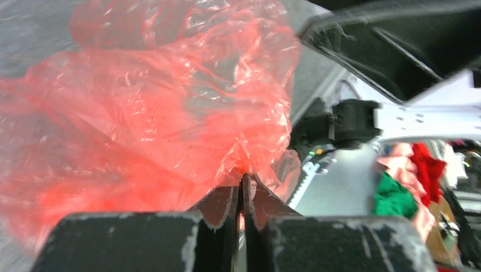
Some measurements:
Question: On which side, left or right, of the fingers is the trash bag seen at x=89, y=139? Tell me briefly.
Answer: For the trash bag seen at x=89, y=139, it's left.

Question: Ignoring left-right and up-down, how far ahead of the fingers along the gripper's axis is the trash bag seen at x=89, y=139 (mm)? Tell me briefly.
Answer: About 87mm.

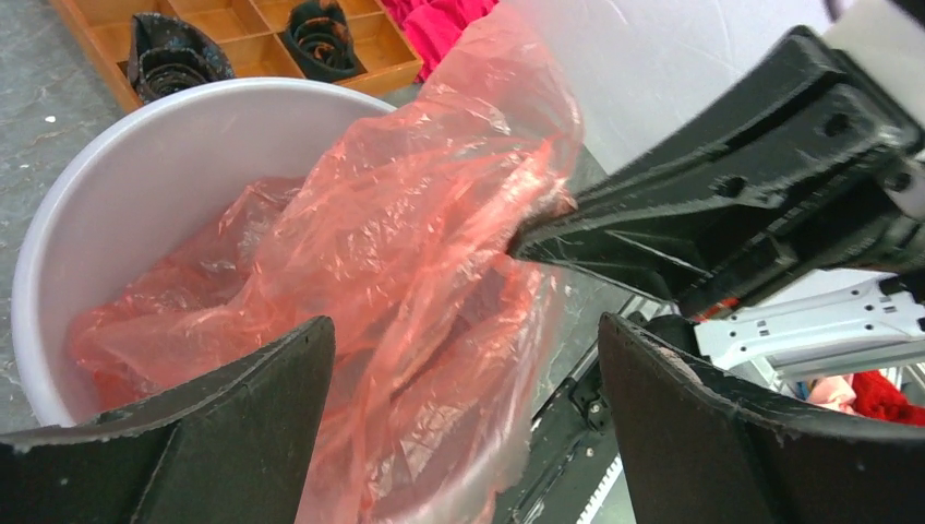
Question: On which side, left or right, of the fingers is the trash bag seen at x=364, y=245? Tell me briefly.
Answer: For the trash bag seen at x=364, y=245, it's left.

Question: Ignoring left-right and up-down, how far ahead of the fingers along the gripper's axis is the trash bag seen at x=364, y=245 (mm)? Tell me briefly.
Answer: About 48mm.

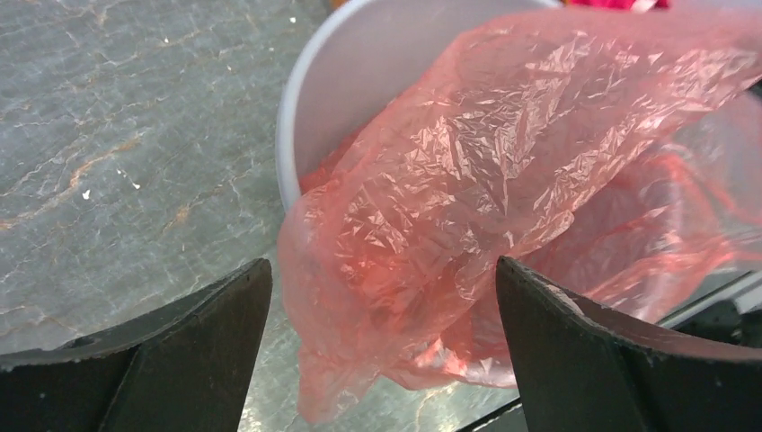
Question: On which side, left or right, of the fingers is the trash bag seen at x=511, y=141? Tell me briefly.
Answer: For the trash bag seen at x=511, y=141, it's right.

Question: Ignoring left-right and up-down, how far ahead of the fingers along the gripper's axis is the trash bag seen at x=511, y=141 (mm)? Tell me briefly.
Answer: About 44mm.

